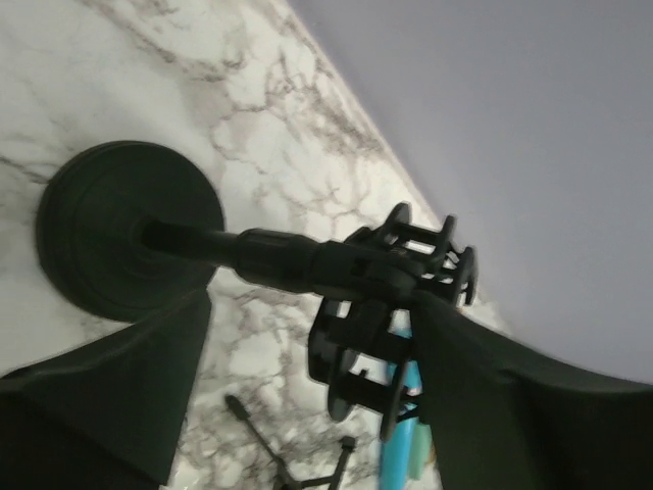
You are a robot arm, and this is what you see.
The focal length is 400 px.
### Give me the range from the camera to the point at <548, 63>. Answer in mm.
It's about 288 millimetres away.

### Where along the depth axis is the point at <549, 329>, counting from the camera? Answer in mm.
Estimated at 800 millimetres.

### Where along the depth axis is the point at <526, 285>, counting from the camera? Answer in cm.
Its depth is about 64.7 centimetres.

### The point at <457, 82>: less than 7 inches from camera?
No.

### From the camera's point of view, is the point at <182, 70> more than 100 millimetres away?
Yes.

